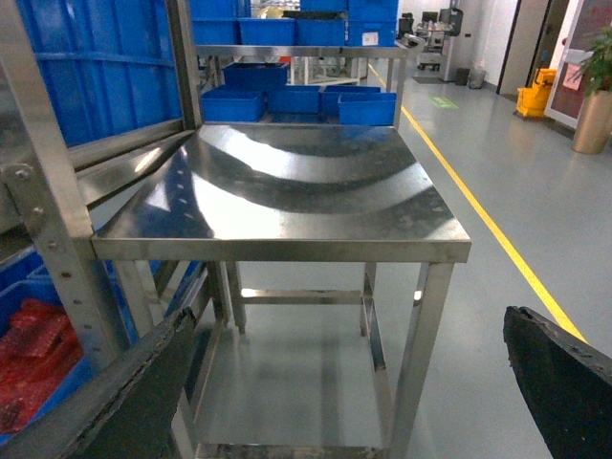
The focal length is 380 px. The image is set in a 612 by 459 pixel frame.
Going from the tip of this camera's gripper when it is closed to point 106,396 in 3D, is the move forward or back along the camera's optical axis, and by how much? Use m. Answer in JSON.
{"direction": "back", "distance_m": 0.034}

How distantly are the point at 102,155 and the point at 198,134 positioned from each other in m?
0.370

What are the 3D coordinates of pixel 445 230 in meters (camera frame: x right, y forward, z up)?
(0.196, 0.568, 0.010)

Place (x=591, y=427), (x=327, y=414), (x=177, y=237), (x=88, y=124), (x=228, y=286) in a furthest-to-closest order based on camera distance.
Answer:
(x=228, y=286), (x=327, y=414), (x=88, y=124), (x=177, y=237), (x=591, y=427)

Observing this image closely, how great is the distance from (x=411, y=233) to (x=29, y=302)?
973 mm

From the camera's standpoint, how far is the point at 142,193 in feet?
2.237

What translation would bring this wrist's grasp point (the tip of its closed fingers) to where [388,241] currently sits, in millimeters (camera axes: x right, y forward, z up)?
(98, 443, 18)

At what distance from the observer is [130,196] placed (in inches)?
26.66

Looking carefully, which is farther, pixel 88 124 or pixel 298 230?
pixel 88 124

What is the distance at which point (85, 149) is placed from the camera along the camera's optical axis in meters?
0.622

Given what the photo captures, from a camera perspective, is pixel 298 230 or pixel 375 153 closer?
pixel 298 230

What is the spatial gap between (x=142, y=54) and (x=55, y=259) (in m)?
0.591

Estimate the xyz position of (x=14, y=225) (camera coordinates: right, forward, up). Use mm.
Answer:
(-363, 467, 15)

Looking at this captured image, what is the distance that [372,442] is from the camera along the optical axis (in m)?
1.095

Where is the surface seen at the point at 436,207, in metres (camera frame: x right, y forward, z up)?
(0.205, 0.635, 0.049)

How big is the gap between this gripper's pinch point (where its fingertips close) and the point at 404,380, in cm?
68.6

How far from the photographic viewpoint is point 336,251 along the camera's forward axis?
553 millimetres

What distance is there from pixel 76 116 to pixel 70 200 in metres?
0.360

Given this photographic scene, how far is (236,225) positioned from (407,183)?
0.341 metres

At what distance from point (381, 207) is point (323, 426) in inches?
31.21

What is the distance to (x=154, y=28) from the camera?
925 mm

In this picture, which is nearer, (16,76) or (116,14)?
(16,76)

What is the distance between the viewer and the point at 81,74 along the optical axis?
71.8 cm

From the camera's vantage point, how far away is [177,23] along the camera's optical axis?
927mm

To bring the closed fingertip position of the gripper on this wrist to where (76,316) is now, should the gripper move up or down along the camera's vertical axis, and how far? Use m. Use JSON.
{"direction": "down", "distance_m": 0.095}

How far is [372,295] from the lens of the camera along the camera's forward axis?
4.422 feet

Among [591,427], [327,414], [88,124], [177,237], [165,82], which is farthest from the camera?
[327,414]
